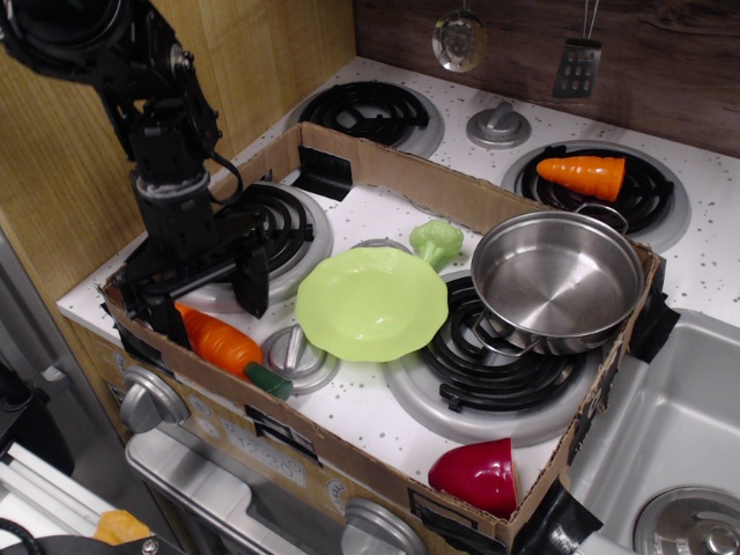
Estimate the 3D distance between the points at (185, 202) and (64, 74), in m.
0.096
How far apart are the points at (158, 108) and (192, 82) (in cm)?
3.6
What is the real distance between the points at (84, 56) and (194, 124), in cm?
8.9
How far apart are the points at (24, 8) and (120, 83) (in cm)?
7.9
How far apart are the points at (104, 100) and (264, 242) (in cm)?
13.3
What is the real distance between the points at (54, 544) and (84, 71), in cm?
20.6
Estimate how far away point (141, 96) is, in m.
0.361
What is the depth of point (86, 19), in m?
0.272
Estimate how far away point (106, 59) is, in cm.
30.8
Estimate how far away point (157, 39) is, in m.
0.337
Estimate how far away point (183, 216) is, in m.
0.399
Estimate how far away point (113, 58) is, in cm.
30.7
